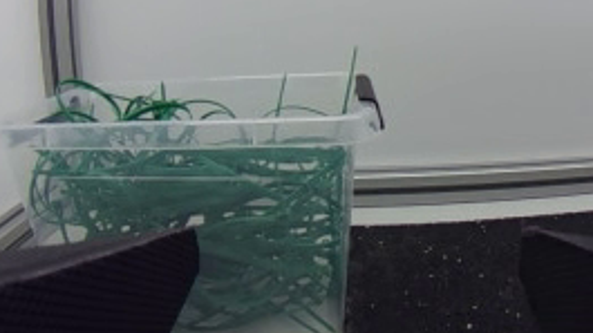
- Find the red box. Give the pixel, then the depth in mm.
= No red box in this image.
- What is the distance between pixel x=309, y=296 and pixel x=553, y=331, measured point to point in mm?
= 261
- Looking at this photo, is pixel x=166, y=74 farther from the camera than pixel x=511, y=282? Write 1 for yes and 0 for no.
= 1
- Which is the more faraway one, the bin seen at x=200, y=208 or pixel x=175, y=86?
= pixel x=175, y=86
